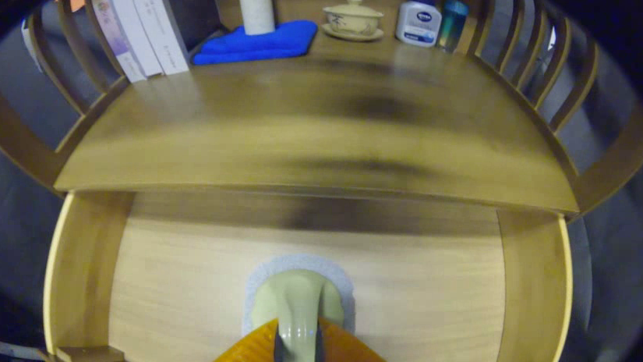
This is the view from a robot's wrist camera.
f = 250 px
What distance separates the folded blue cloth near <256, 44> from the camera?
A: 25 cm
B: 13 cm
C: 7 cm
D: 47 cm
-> A
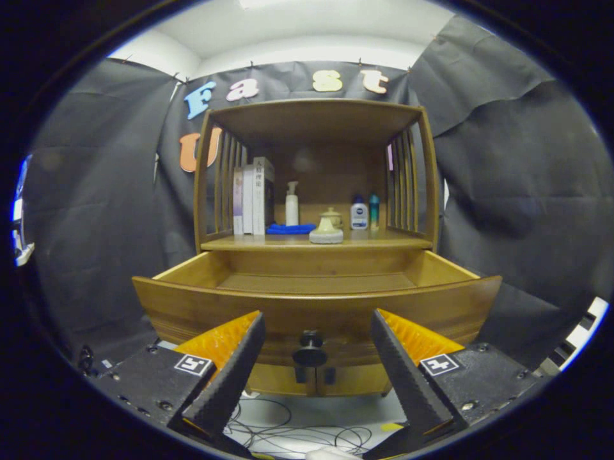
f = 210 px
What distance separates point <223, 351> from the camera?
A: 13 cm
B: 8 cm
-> B
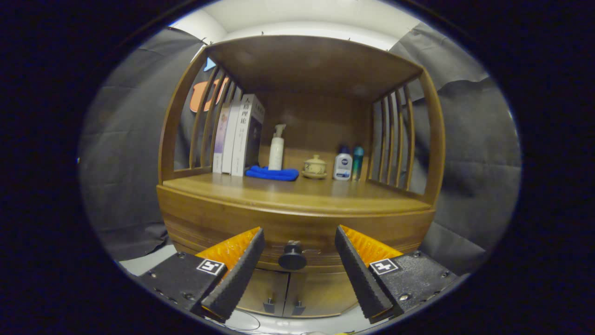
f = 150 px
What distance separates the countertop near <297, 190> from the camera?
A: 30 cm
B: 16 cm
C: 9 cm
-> A
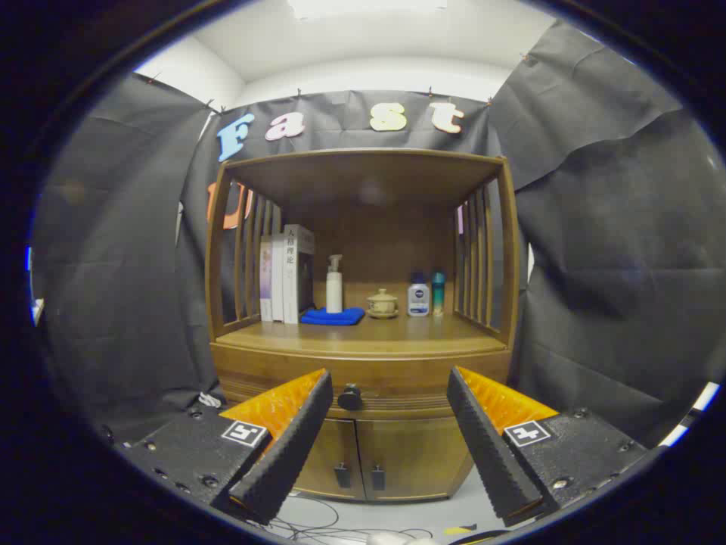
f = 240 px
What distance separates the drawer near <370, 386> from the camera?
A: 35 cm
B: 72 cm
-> A
